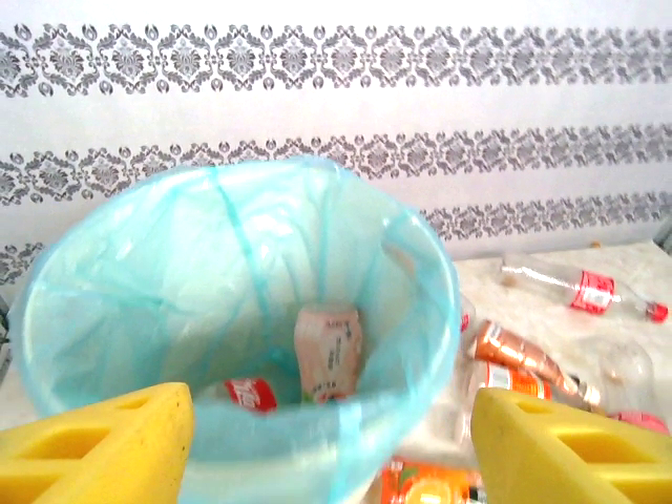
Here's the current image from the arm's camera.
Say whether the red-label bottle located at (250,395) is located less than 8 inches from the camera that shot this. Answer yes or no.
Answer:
No
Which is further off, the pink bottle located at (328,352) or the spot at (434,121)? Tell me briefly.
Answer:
The spot at (434,121) is the more distant one.
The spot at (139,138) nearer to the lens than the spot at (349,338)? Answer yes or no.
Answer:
No
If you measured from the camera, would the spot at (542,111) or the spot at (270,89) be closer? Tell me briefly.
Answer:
I'd say the spot at (270,89).
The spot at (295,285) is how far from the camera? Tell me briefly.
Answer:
About 17.2 inches.
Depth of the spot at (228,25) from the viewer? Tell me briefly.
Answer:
About 17.2 inches.
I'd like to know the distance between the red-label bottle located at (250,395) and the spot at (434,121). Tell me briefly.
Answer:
About 16.6 inches.
